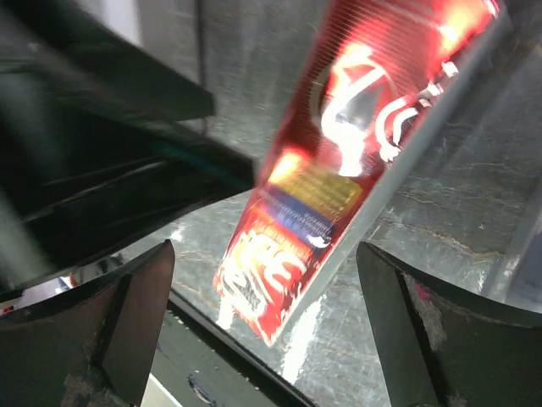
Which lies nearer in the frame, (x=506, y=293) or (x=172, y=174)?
(x=172, y=174)

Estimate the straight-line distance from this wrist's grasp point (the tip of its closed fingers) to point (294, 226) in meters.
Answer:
0.019

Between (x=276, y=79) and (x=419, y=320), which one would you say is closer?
(x=419, y=320)

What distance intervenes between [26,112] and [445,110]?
6.28 inches

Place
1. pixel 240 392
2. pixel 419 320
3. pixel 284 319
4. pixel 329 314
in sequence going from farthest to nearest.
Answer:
pixel 240 392
pixel 329 314
pixel 284 319
pixel 419 320

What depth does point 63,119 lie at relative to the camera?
0.093m

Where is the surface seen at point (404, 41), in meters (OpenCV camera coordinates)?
(0.048, -0.058, 0.116)

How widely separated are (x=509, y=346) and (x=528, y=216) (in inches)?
4.39

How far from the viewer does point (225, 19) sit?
20.8 centimetres

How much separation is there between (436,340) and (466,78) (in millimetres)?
116

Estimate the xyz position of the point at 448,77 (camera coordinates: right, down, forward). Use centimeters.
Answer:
(6.0, -4.3, 11.1)

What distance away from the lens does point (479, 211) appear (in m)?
0.152

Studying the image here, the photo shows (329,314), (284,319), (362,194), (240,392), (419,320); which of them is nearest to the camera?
(419,320)

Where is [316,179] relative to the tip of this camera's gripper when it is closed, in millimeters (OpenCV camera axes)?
(23, -32, 0)

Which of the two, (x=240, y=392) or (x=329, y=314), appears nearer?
(x=329, y=314)

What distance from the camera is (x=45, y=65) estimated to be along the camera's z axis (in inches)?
3.20

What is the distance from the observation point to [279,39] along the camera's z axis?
7.47 inches

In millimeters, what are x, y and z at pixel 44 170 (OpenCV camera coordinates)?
(-68, -10, 99)

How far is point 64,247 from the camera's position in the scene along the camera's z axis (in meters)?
0.105

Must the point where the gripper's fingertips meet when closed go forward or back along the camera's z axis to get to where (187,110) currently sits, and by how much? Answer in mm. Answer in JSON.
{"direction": "forward", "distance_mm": 48}

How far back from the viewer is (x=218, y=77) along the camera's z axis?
0.224 meters

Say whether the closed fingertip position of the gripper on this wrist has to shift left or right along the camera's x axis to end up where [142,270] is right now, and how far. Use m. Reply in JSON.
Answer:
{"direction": "left", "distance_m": 0.041}

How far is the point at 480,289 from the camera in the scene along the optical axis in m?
0.160

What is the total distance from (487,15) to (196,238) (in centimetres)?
24.2

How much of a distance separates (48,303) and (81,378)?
21mm

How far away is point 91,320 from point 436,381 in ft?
0.282

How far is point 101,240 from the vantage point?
114 millimetres
